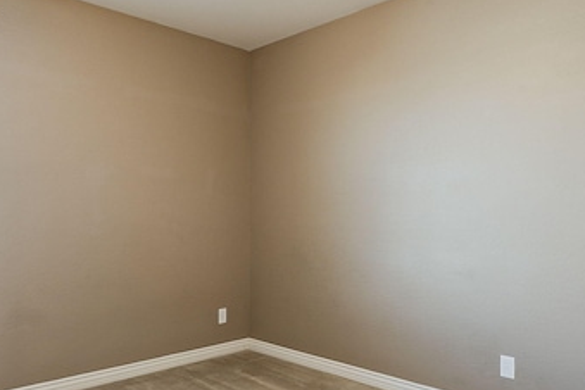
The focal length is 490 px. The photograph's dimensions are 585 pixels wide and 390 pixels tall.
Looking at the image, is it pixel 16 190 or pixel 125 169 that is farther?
pixel 125 169

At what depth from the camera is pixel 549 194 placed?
280 cm

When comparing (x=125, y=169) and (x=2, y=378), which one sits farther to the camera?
(x=125, y=169)

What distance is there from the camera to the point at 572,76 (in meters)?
2.75

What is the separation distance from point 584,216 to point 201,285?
8.78 ft

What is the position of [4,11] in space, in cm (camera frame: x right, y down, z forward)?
(-178, -113, 296)

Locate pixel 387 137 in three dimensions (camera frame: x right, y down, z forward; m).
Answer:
(0.63, -0.39, 3.48)

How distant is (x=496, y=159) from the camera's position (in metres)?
3.00

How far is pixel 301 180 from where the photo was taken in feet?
13.1

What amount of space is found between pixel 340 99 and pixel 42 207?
2229 millimetres

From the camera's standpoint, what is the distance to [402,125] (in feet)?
11.2

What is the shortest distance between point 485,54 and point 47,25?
8.97 ft

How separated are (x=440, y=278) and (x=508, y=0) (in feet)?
5.46

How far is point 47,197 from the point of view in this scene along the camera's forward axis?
10.2 ft

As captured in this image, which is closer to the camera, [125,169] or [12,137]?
[12,137]

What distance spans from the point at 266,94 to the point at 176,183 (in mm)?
1126

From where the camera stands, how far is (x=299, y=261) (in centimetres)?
398

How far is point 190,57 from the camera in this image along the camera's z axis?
157 inches

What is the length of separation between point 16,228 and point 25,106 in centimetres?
78

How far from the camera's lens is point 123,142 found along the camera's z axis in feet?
11.5

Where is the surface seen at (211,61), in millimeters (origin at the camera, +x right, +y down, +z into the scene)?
(-693, -1106, 4134)
